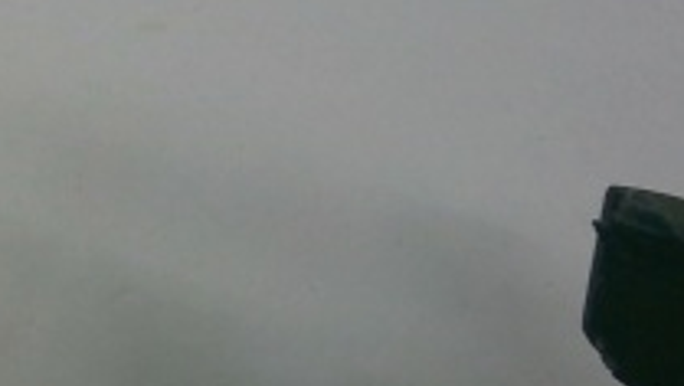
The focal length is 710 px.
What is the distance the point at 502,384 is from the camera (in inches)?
5.18

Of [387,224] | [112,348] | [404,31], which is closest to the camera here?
[112,348]

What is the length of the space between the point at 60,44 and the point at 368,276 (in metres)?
0.083

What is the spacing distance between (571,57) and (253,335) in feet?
0.327

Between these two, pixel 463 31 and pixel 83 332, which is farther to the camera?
pixel 463 31

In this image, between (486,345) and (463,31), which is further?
(463,31)

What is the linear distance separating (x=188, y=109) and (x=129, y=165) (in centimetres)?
1.8

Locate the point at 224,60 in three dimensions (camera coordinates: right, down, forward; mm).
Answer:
(-26, -29, 155)

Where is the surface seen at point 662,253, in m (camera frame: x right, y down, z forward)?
(0.035, 0.007, 0.088)

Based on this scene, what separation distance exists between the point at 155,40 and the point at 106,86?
0.017 m

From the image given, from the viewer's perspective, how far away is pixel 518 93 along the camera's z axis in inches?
6.52

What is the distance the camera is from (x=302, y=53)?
6.30 inches

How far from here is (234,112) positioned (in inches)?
5.85

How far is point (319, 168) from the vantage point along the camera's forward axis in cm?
14.6

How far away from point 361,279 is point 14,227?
66 millimetres

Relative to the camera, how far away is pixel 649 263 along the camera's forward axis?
91 mm

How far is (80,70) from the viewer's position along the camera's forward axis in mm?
147

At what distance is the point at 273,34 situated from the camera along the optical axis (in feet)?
0.530

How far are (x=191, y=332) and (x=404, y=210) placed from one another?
0.159ft

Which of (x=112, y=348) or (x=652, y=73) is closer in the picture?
(x=112, y=348)

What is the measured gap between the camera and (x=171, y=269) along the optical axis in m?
0.129

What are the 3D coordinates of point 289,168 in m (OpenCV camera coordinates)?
(-0.011, -0.005, 0.145)

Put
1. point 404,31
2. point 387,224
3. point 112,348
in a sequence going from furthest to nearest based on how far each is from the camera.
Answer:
point 404,31, point 387,224, point 112,348
